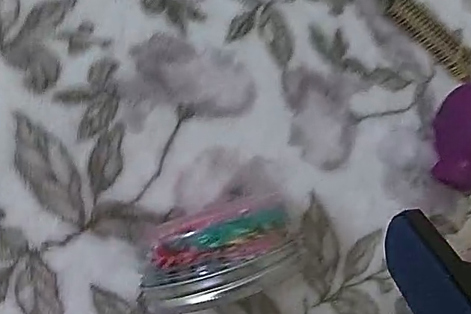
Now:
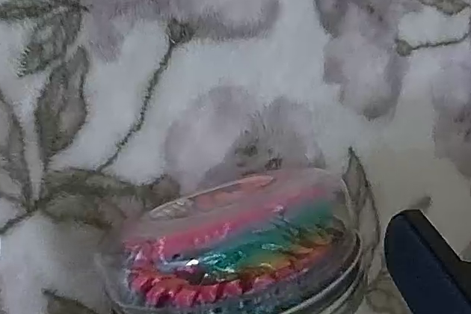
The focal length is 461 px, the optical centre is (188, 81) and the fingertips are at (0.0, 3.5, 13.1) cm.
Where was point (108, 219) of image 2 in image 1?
[137, 236]
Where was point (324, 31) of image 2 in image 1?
[290, 109]
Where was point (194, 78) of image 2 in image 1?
[196, 142]
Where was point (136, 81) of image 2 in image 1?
[156, 145]
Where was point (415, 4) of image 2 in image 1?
[364, 85]
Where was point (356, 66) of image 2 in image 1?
[315, 133]
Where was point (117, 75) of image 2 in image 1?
[142, 140]
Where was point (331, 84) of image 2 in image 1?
[295, 146]
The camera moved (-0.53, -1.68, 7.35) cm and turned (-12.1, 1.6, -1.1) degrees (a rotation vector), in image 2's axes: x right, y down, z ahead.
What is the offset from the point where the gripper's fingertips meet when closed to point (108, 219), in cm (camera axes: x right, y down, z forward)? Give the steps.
Match in image 1: (137, 236)
Lens distortion: small
Corrected for the turn = (137, 236) rotated by (12.1, -1.6, 1.1) degrees = (125, 133)
Shift in y = 133 − 219 = -86 px
Pixels from centre = 133 − 81 = 52 px
Depth = (focal length × move down − pixels from centre × move ahead) / shift = (461 × (-1.68) − 52 × 7.35) / (-86) = (-774.48 − 382.2) / (-86) = -1156.68 / (-86) = 13.4 cm
Right of the camera ≈ -2.4 cm
Down from the camera ≈ 4.2 cm
Offset = (right, down, depth) − fingertips = (-2.4, 4.2, 13.4) − (0.0, 3.5, 13.1) = (-2.4, 0.7, 0.3) cm
Between the fingers? maybe
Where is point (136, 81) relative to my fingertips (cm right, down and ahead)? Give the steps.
Match in image 1: (156, 145)
Lens distortion: small
Corrected for the turn = (156, 145) rotated by (12.1, -1.6, 1.1) degrees = (143, 46)
Shift in y = 46 − 81 = -35 px
Pixels from centre = 46 − 81 = -35 px
Depth = (focal length × move down − pixels from centre × move ahead) / shift = (461 × (-1.68) − (-35) × 7.35) / (-35) = (-774.48 − (-257.25)) / (-35) = -517.23 / (-35) = 14.8 cm
Right of the camera = (x − centre x) × depth / focal length = (136 − 188) × 14.8 / 461 = -1.7 cm
Down from the camera = (y − centre y) × depth / focal length = (81 − 81) × 14.8 / 461 = 0.0 cm
Offset = (right, down, depth) − fingertips = (-1.7, 0.0, 14.8) − (0.0, 3.5, 13.1) = (-1.7, -3.5, 1.7) cm
Between the fingers? no
